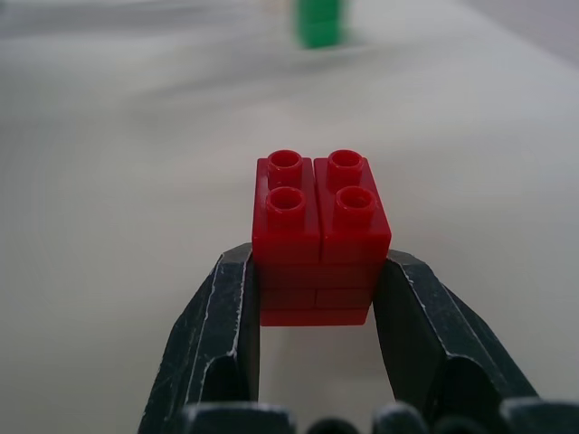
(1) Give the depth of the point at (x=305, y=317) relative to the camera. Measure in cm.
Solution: 9.7 cm
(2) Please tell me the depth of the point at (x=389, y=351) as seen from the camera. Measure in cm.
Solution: 8.0 cm
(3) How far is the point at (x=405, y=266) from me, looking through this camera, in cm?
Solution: 7.7 cm
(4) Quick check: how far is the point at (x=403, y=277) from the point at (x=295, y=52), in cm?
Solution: 21.5 cm
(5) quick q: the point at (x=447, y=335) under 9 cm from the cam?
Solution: Yes
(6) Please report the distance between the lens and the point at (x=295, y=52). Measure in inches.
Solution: 9.8 in
